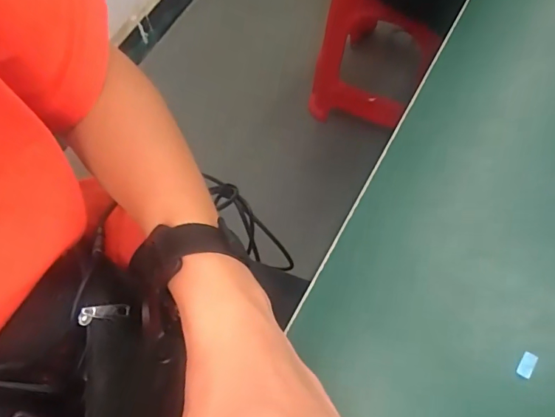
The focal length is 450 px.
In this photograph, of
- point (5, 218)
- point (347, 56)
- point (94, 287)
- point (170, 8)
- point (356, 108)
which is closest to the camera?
point (5, 218)

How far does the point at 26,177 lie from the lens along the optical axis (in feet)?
0.960

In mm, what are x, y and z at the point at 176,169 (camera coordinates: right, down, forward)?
(-67, -25, 301)

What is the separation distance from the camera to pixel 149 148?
1.035 feet

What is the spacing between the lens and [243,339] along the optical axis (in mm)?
223

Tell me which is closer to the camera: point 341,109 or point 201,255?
point 201,255

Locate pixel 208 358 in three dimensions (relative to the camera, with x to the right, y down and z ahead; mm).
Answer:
(-34, 74, 217)

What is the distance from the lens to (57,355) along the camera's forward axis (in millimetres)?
352

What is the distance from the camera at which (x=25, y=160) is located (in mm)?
289

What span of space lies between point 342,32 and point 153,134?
756 millimetres

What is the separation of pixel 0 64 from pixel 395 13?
0.670 metres

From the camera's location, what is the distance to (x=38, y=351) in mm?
350

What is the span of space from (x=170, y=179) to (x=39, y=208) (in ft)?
0.299

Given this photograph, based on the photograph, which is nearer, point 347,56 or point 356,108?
point 356,108

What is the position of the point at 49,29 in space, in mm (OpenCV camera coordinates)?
(-142, -111, 295)

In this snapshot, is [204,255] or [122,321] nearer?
[204,255]

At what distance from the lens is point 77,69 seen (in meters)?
0.317

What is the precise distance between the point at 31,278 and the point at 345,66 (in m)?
1.066

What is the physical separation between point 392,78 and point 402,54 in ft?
0.187

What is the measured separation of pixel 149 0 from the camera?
1301 mm

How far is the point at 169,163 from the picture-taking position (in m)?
0.306

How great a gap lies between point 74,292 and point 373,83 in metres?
0.945

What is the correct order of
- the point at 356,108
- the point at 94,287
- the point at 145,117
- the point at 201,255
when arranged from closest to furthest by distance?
1. the point at 201,255
2. the point at 145,117
3. the point at 94,287
4. the point at 356,108
